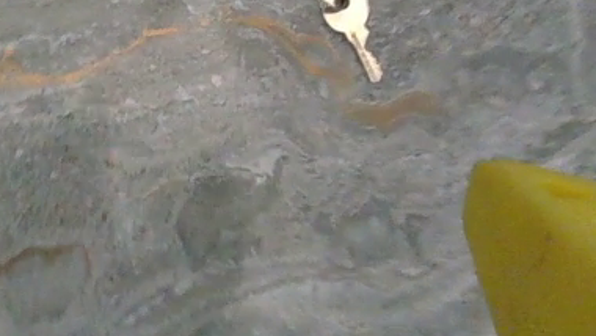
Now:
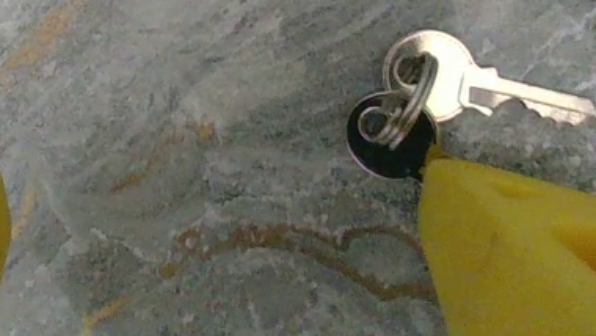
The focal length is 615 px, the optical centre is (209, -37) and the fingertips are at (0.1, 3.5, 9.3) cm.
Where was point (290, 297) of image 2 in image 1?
[264, 58]
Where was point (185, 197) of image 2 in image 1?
out of view
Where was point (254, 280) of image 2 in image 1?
[249, 43]
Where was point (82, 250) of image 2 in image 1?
out of view
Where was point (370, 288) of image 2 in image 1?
[305, 66]
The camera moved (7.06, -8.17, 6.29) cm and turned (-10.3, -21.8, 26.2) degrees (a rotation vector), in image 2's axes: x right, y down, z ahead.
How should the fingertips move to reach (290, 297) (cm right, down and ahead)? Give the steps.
Match in image 1: (264, 58)
Lens distortion: small
With the camera's turn undone = (264, 58) rotated by (10.3, 21.8, -26.2) degrees = (528, -142)
Shift in y = -142 - 297 = -439 px
Pixels from centre = -142 - (-37) = -105 px
Depth = (focal length * move down - pixels from centre * move ahead) / shift = (615 * (-8.17) - (-105) * 6.29) / (-439) = (-5024.55 - (-660.45)) / (-439) = -4364.1 / (-439) = 9.9 cm
Right of the camera = (x - centre x) * depth / focal length = (290 - 209) * 9.9 / 615 = 1.3 cm
Down from the camera = (y - centre y) * depth / focal length = (297 - (-37)) * 9.9 / 615 = 5.4 cm
From the fingertips = (right, down, depth) - fingertips = (1.3, 5.4, 9.9) - (0.1, 3.5, 9.3) = (1.2, 1.9, 0.6) cm
Would closing now pinch that exact spot? no
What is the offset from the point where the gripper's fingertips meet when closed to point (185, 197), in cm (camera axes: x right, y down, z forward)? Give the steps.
Match in image 1: out of view, so can't triangulate
Depth by eye: about 10.4 cm
Right of the camera = (x - centre x) * depth / focal length = (185 - 209) * 10.4 / 615 = -0.4 cm
Down from the camera = (y - centre y) * depth / focal length = (197 - (-37)) * 10.4 / 615 = 4.0 cm
From the fingertips = (right, down, depth) - fingertips = (-0.4, 4.0, 10.4) - (0.1, 3.5, 9.3) = (-0.5, 0.5, 1.1) cm
Would closing now pinch that exact spot? maybe
